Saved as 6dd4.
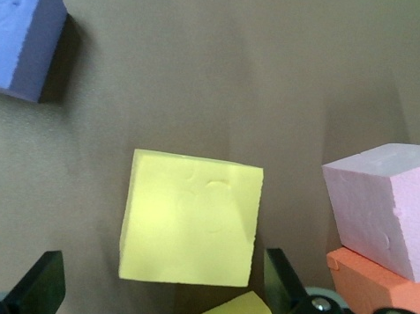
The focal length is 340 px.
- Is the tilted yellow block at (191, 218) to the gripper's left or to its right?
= right
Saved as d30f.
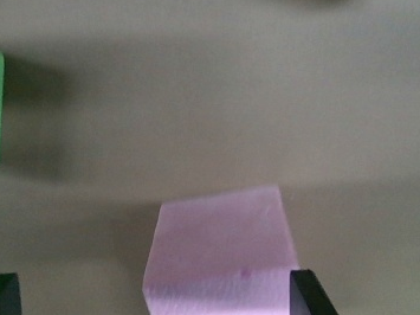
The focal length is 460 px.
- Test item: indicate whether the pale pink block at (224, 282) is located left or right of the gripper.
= right
